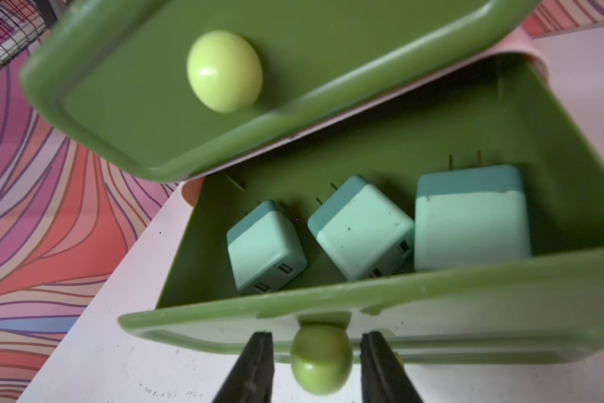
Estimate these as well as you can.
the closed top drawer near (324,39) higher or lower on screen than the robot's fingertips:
Higher.
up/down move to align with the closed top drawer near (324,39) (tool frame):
Up by 9.1 cm.
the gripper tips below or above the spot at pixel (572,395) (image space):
Above.
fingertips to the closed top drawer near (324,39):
9.8 cm.
